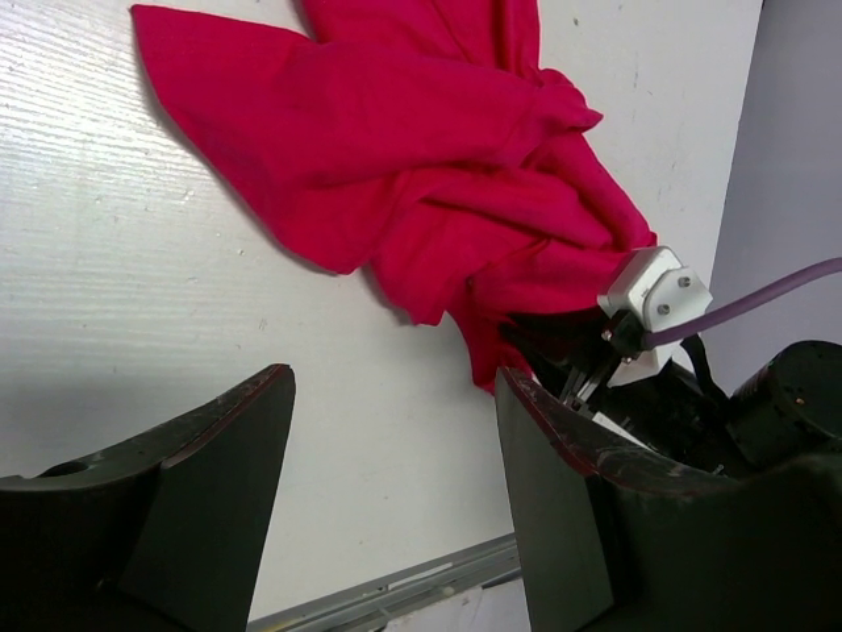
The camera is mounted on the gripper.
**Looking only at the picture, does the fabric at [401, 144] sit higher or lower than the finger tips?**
higher

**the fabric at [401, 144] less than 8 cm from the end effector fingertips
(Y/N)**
N

